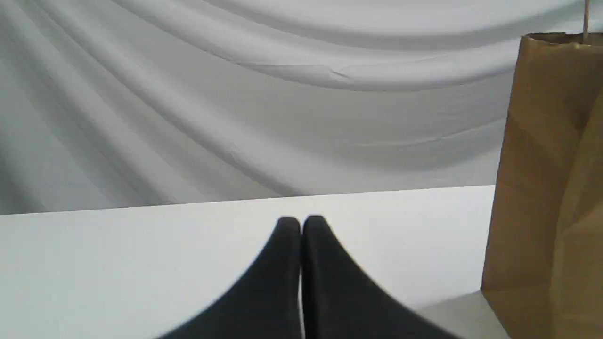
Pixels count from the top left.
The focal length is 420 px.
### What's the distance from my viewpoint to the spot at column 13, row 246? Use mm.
About 607 mm.

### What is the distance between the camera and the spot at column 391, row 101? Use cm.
About 121 cm.

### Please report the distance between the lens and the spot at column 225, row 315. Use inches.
About 3 in.

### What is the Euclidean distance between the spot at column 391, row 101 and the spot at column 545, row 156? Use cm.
About 86 cm.

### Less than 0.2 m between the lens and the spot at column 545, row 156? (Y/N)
N.

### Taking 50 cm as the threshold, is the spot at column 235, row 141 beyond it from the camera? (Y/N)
Y.

